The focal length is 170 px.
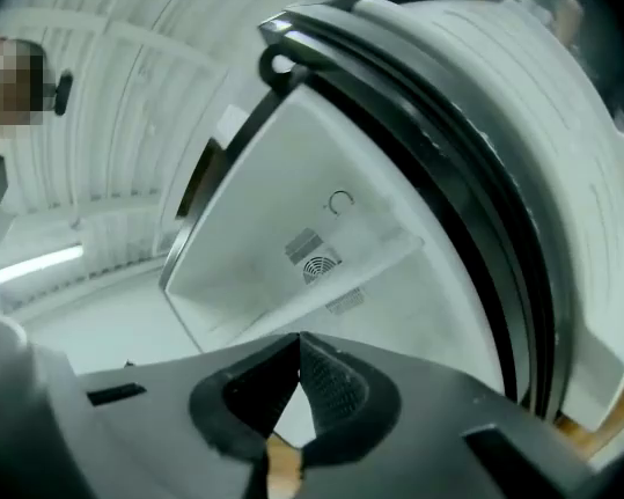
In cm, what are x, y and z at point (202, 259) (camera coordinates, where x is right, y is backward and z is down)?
(-17.5, -24.9, 1.7)

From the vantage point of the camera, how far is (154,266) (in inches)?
90.08

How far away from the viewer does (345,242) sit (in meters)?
0.340

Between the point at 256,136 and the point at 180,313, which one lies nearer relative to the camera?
the point at 256,136

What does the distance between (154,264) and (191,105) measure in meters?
2.492

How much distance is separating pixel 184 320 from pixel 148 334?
3.071 meters

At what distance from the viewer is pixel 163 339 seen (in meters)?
2.052

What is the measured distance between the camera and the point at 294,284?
15.75 inches

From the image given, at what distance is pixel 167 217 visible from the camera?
6.228 ft

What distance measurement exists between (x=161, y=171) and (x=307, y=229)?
2.256 metres

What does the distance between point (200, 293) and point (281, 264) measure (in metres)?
0.188

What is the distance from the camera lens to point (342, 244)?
34.3cm

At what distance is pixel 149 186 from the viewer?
1565 millimetres

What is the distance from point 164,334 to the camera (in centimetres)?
211.8

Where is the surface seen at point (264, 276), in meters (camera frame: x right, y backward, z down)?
(-0.120, -0.430, 0.068)
